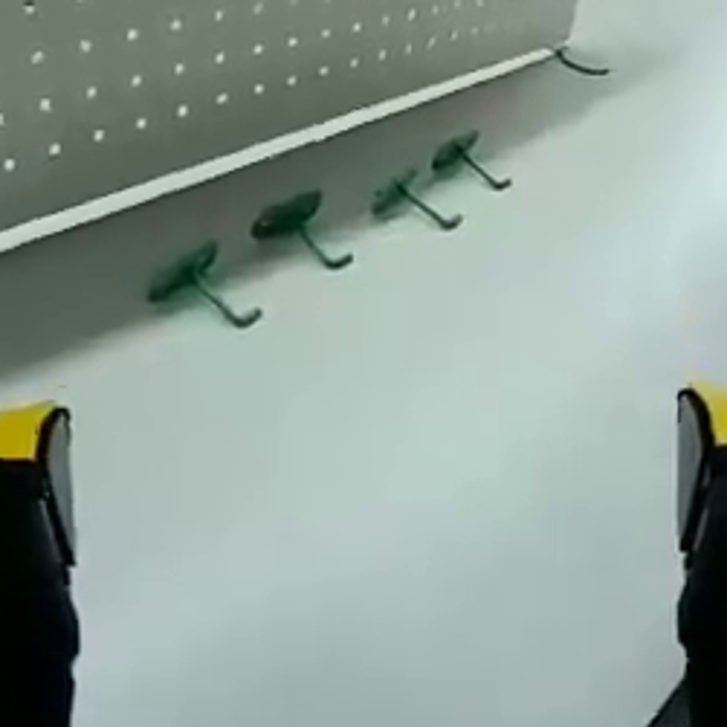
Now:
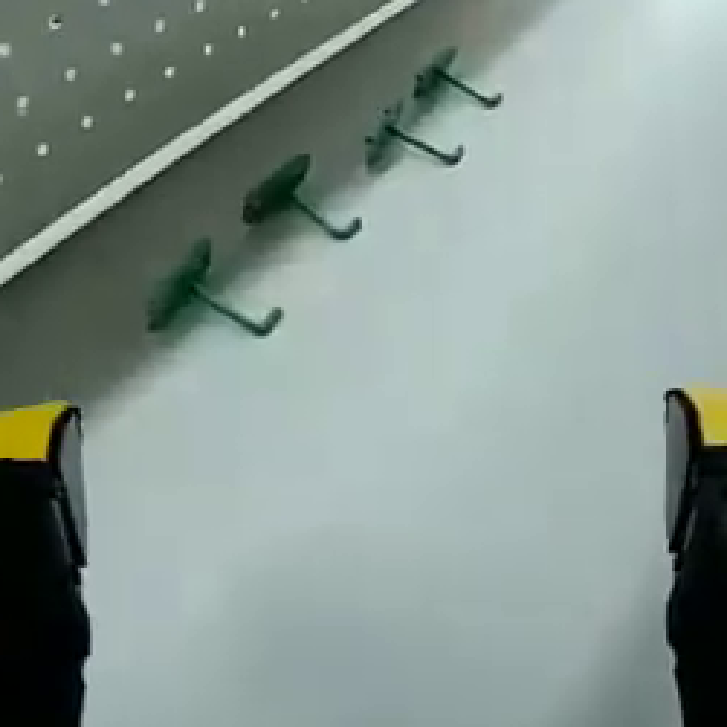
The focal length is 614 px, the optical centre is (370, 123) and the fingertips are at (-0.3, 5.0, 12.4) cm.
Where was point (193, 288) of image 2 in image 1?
[194, 278]
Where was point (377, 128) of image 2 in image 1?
[389, 185]
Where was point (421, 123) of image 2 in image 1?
[431, 189]
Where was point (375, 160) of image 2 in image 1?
[379, 211]
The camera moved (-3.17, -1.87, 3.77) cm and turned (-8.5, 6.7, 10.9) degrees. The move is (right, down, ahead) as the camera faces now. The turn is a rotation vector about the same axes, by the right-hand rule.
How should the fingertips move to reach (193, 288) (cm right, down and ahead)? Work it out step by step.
Same point in image 1: (194, 278)
Lens distortion: small
With the camera's turn undone = (194, 278) rotated by (8.5, -6.7, -10.9) degrees = (145, 226)
Shift in y = 226 - 288 = -62 px
Pixels from centre = 226 - 123 = 103 px
Depth = (focal length · move down - pixels from centre · move ahead) / shift = (614 · (-1.87) - 103 · 3.77) / (-62) = (-1148.18 - 388.31) / (-62) = -1536.49 / (-62) = 24.8 cm
Right of the camera ≈ -7.5 cm
Down from the camera ≈ 7.1 cm
Offset = (right, down, depth) - fingertips = (-7.5, 7.1, 24.8) - (-0.3, 5.0, 12.4) = (-7.2, 2.1, 12.4) cm
Would the fingertips close on that exact spot? no
